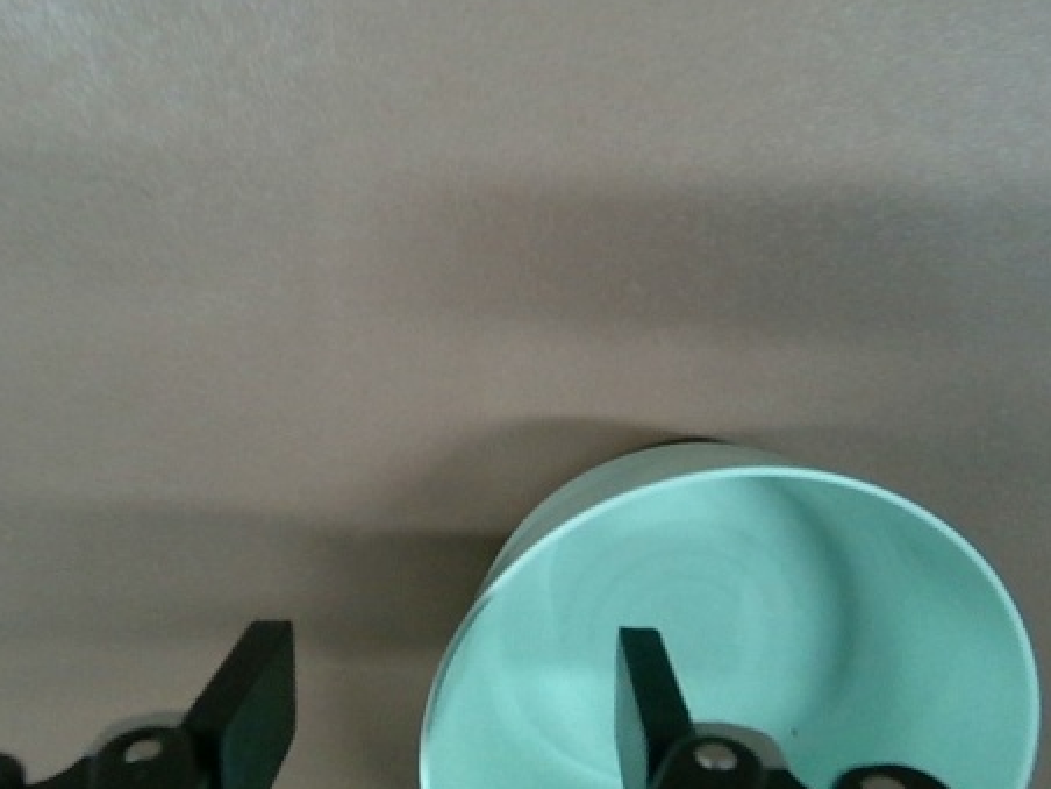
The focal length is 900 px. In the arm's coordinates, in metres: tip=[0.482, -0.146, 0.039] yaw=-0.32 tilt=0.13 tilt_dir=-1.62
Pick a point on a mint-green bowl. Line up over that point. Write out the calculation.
Mint-green bowl: pixel (831, 620)
Going straight down, the gripper lands at: (454, 672)
Gap right in the picture ≈ 0.089 m
Gap up in the picture ≈ -0.012 m, ignoring height (the point only appears above the landing spot because of the viewpoint)
Picture right, in the arm's axes = (cos(yaw), sin(yaw)) = (cos(-0.32), sin(-0.32)) = (0.949, -0.315)
Picture up, in the arm's axes = (-sin(yaw), cos(yaw)) = (0.315, 0.949)
Move = gap right · picture right + gap up · picture up = 0.089 · (0.949, -0.315) + (-0.012) · (0.315, 0.949) = (0.081, -0.039) m
Target = tip + move = (0.482, -0.146) + (0.081, -0.039) = (0.563, -0.185) m
Length of the move = √(0.081² + (-0.039)²) = 0.090 m
Already lined up (within 0.02 m)? 0.090 ≥ 0.02, so no
